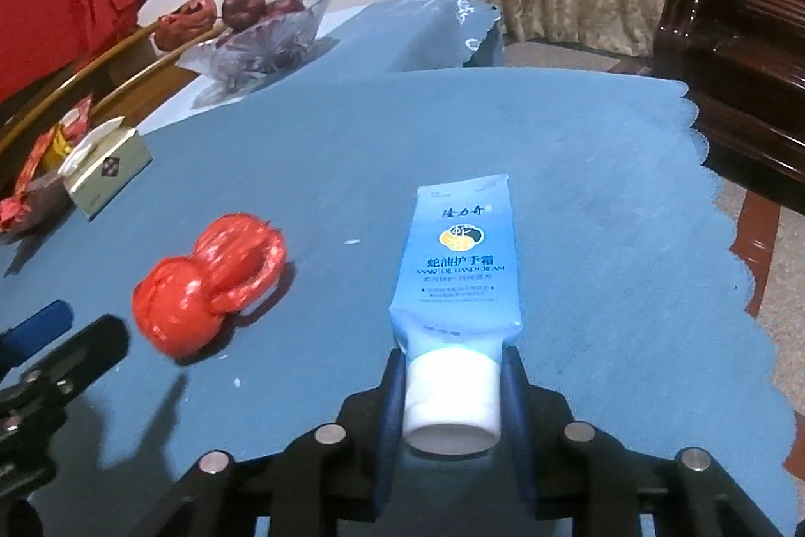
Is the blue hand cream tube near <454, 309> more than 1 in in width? Yes.
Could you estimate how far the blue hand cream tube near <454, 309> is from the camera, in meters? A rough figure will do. 0.13 m.
